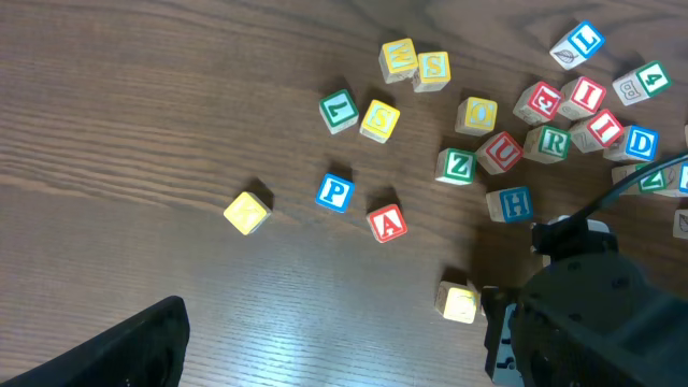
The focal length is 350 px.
What side-to-side motion aligns the claw with the block at (247, 213), in cm? Roughly is fine. Digits only. Positive means right.

-9

How far forward along the gripper's axis does the block at (247, 213) sit relative to the gripper's fingertips, in cm? Roughly is fine. Digits only.

22

Teleop check — nudging the hand 10cm forward, would it still be short of the yellow cube at (378, 124)?

yes

